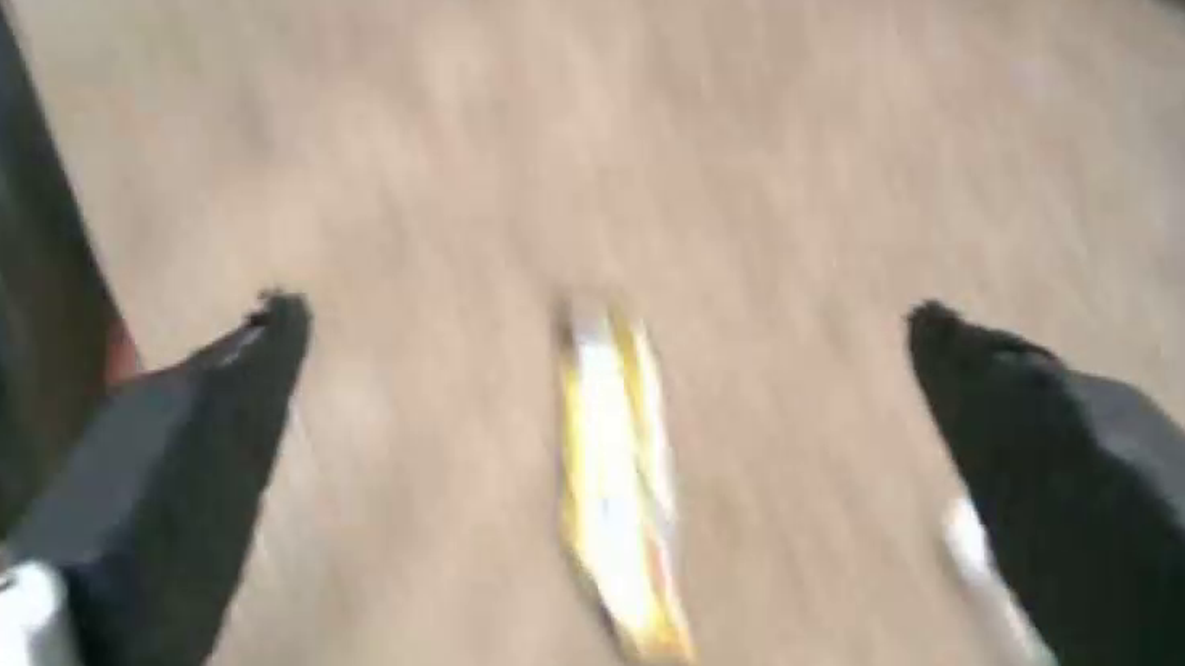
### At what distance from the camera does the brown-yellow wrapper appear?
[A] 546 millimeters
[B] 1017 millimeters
A

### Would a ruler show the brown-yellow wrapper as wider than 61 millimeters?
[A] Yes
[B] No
A

